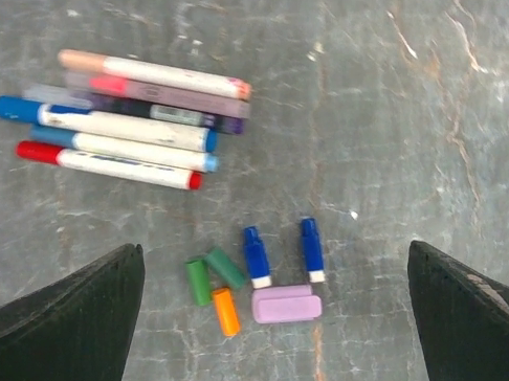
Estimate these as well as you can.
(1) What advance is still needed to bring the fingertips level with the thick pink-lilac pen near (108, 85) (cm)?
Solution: 15.7 cm
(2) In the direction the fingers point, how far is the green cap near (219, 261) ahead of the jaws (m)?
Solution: 0.078 m
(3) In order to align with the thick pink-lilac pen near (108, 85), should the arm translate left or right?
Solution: left
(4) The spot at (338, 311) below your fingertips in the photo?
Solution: yes
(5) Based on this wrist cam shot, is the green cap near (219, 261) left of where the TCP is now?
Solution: yes
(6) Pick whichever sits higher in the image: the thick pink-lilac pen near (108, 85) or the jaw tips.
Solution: the thick pink-lilac pen near (108, 85)
